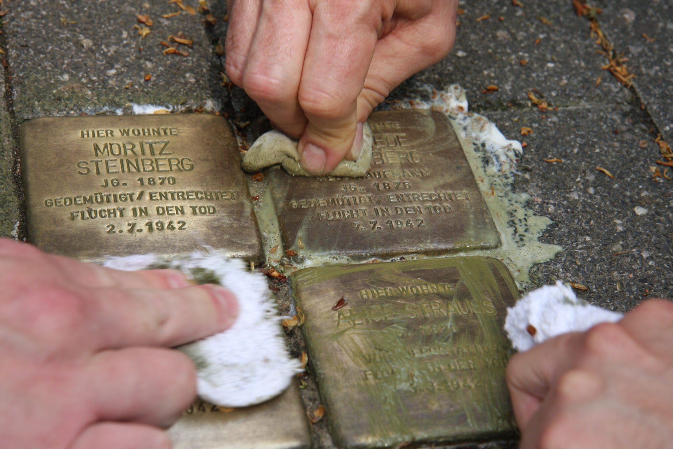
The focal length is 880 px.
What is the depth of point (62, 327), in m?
0.28
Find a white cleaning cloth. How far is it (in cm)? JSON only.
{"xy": [240, 345], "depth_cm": 33.1}
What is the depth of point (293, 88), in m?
0.36
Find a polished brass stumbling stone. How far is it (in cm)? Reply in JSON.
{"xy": [135, 186], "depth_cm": 37.7}
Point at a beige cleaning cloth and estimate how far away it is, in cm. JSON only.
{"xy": [289, 156], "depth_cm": 39.5}
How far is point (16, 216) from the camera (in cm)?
37.0
